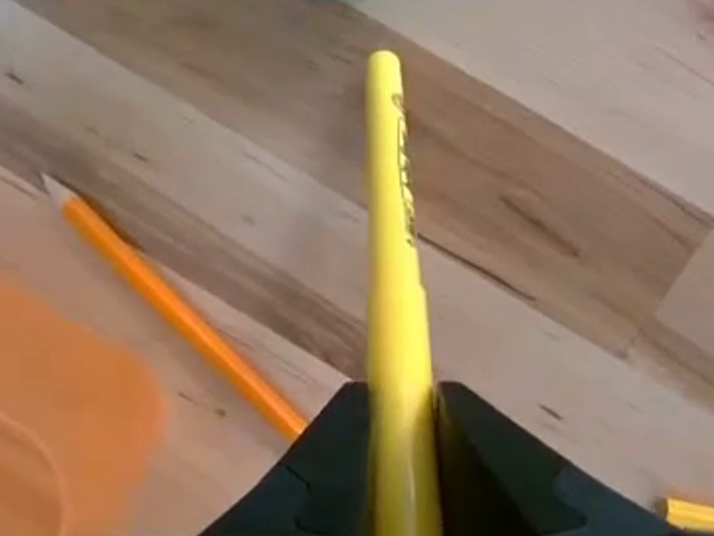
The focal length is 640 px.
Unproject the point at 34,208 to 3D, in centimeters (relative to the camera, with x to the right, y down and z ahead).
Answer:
(-9.7, -1.8, 19.2)

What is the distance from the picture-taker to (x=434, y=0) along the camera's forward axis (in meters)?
0.17

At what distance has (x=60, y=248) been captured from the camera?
19.2 centimetres

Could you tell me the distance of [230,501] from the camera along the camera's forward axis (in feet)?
0.63

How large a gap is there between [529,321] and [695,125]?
6.5 cm

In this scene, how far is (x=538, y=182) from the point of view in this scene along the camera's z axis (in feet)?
0.56

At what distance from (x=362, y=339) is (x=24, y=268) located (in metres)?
0.11

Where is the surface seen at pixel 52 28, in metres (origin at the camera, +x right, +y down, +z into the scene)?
(-0.088, -0.069, 0.186)

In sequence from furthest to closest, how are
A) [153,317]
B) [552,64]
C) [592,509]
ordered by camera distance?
[153,317]
[552,64]
[592,509]

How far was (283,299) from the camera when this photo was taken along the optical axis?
0.605 feet

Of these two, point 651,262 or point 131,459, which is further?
point 131,459

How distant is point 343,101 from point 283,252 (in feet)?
0.15

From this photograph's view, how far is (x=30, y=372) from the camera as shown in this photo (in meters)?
0.20

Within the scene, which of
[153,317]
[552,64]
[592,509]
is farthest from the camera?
[153,317]

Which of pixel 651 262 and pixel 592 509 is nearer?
pixel 592 509

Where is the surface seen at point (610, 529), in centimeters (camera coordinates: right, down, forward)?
(2.4, 2.5, 6.0)

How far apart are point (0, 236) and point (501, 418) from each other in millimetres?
169

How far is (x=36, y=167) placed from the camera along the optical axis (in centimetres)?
19.1

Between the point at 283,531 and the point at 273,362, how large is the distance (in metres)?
0.13

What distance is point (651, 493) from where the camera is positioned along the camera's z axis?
176 mm

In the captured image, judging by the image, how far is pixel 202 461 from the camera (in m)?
0.19

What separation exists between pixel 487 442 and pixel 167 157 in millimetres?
137

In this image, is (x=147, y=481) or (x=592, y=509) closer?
(x=592, y=509)
